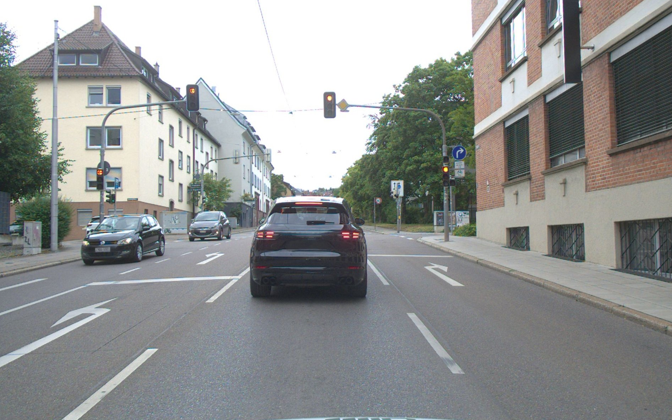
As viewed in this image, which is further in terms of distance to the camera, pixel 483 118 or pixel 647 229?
pixel 483 118

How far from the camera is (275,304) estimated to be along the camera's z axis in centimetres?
915

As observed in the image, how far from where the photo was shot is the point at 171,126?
1997 inches

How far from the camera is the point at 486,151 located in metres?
23.4

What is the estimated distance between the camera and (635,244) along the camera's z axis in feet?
41.8

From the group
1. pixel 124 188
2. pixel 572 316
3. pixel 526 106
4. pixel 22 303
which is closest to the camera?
pixel 572 316

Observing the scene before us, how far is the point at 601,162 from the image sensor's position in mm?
13701

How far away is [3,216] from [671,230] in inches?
924

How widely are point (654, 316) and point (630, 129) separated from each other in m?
6.29

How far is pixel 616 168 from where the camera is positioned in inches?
511

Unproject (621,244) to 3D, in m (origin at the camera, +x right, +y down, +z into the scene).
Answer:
(6.44, 0.74, 12.90)

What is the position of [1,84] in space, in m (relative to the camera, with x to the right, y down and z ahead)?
(-14.13, -5.04, 24.28)

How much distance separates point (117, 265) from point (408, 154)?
33.0 metres

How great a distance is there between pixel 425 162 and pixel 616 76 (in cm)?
3485

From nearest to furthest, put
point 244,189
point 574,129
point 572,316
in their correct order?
point 572,316, point 574,129, point 244,189

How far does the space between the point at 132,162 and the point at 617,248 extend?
36.1 metres

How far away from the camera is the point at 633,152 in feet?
40.3

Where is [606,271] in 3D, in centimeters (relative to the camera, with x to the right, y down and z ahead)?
(583, 126, 1234)

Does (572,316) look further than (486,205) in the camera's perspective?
No

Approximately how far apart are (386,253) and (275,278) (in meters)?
10.9

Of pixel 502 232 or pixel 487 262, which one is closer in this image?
pixel 487 262

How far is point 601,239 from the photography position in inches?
539

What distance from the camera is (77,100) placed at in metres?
42.0
